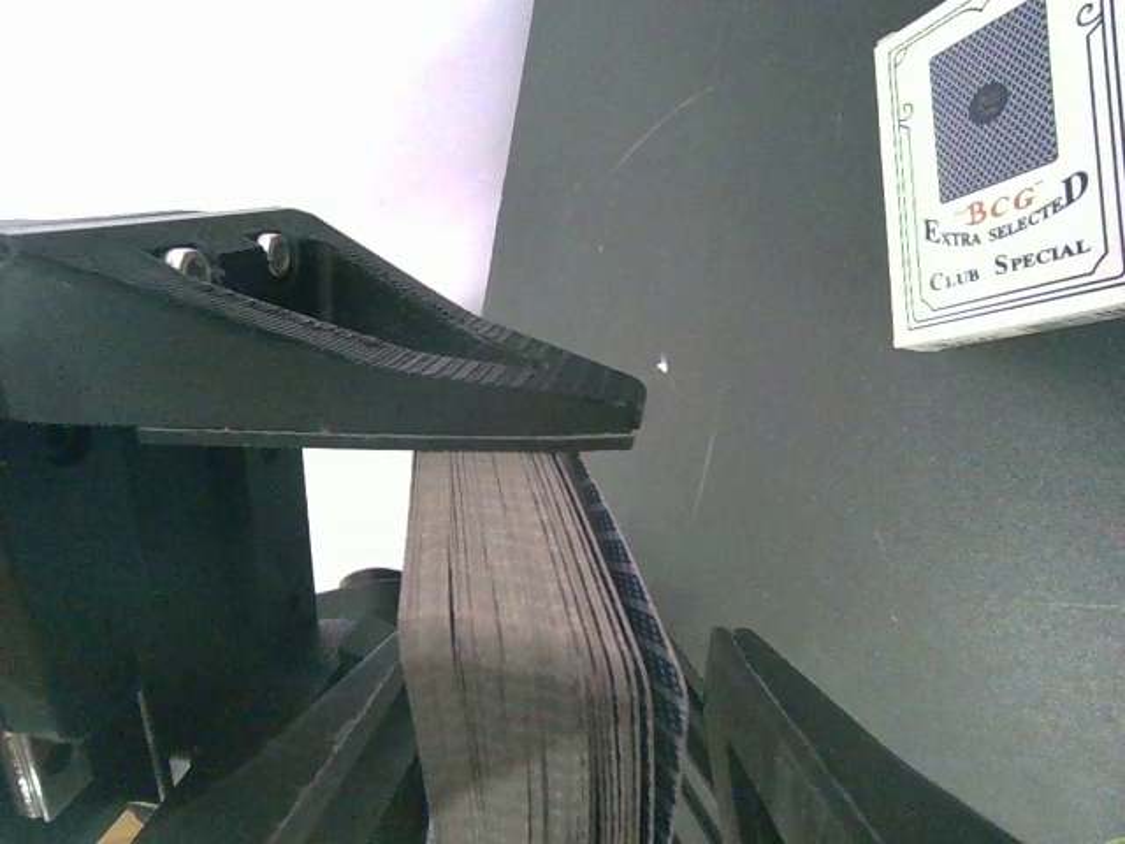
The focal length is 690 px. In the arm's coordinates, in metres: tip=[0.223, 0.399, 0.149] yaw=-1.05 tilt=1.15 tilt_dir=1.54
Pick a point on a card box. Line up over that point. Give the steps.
Card box: pixel (1002, 176)
Where the gripper would land: (1112, 575)
Offset right in the image ≈ -0.009 m
Offset up in the image ≈ 0.095 m
Image right, in the arm's axes = (cos(yaw), sin(yaw)) = (cos(-1.05), sin(-1.05)) = (0.498, -0.867)
Image up, in the arm's axes = (-sin(yaw), cos(yaw)) = (0.867, 0.498)
Move = offset right × image right + offset up × image up = -0.009 × (0.498, -0.867) + 0.095 × (0.867, 0.498) = (0.078, 0.055) m
New position = tip + move = (0.223, 0.399) + (0.078, 0.055) = (0.301, 0.454) m
Length of the move = √(0.078² + 0.055²) = 0.095 m
Lined up before moving (within 0.02 m)? 0.095 ≥ 0.02, so no
